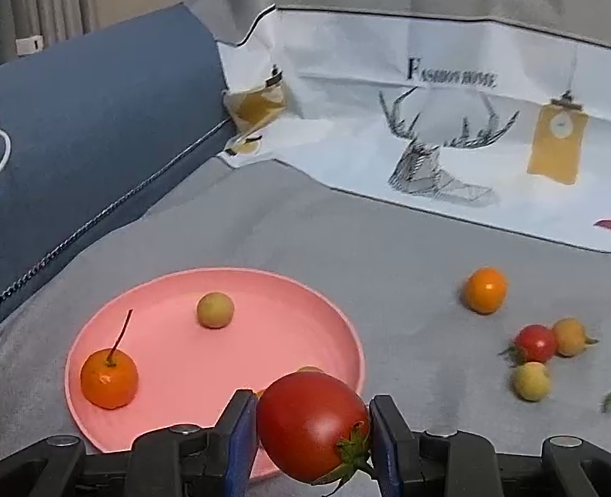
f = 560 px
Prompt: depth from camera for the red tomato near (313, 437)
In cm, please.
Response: ~12.7 cm

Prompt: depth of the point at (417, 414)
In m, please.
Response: ~0.353 m

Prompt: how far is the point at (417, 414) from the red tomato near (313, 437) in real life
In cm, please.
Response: ~24.6 cm

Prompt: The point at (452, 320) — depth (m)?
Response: ~0.435 m

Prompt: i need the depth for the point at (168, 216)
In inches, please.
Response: ~20.7 in

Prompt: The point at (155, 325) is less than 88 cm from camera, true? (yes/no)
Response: yes

